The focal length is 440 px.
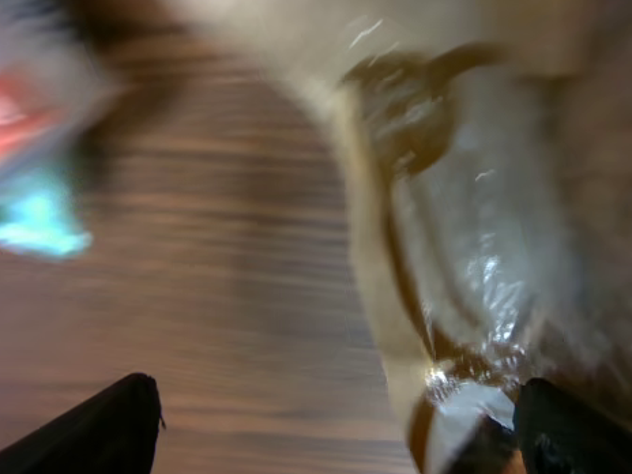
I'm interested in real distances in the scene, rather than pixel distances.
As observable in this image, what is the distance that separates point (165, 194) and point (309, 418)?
0.088 metres

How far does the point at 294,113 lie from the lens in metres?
0.098

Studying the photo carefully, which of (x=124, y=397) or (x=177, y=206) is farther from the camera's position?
(x=177, y=206)

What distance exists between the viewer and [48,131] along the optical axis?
0.340 feet

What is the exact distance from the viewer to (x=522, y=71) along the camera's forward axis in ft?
0.263

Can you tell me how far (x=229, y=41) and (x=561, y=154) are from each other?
0.072m

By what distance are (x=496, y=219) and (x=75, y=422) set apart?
87mm

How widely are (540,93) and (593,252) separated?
0.123 ft

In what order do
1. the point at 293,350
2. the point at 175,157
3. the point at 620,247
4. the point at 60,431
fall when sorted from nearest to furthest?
1. the point at 60,431
2. the point at 620,247
3. the point at 175,157
4. the point at 293,350

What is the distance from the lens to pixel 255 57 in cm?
9.4

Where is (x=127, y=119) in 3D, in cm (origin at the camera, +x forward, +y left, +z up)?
(11.2, 4.6, 2.9)

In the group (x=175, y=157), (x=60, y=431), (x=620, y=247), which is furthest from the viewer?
(x=175, y=157)

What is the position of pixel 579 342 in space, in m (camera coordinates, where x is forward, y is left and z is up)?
(0.102, -0.063, -0.025)

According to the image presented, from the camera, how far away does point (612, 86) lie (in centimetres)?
7.7

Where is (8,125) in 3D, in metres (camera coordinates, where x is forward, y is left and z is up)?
(0.101, 0.068, 0.025)

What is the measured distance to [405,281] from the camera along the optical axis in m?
0.106

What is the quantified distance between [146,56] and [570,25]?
87 mm

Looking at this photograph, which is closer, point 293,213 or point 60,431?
point 60,431

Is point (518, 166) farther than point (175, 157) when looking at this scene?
No

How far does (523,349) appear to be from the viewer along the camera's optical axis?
104 millimetres

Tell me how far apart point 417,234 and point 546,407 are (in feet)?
0.141

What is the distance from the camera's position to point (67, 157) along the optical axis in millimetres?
124

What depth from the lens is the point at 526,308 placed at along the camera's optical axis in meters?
0.101
